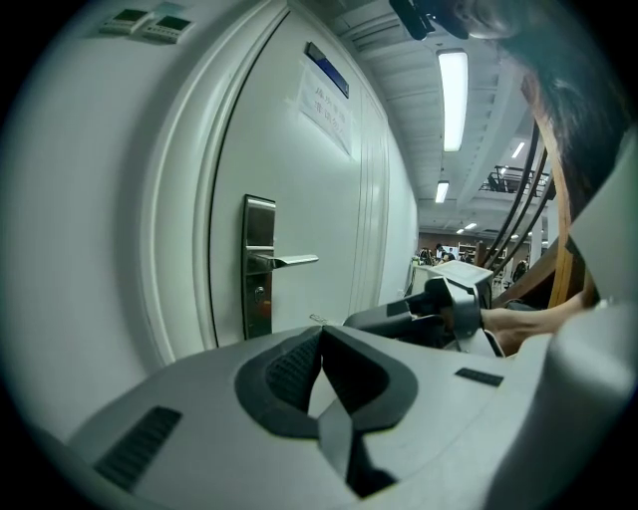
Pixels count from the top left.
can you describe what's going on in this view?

the view is a round fisheye shot with a pair of dark gripper jaws on a pale body at the bottom, facing a closed door in a white wall. on the right there's part of a person with long hair and a second device near their arm. behind them is a large indoor space with bright ceiling lights.

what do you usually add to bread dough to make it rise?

yeast

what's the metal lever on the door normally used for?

opening the door

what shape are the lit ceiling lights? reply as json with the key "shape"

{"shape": "long rectangle"}

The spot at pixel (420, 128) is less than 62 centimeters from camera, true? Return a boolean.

False

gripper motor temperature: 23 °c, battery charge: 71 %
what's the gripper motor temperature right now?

23 °c

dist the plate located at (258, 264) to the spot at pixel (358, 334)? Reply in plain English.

Straight-line distance, the plate located at (258, 264) to the spot at pixel (358, 334): 25.0 centimeters.

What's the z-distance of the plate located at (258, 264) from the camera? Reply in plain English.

From the viewpoint of this photo, the plate located at (258, 264) is 29.0 centimeters away.

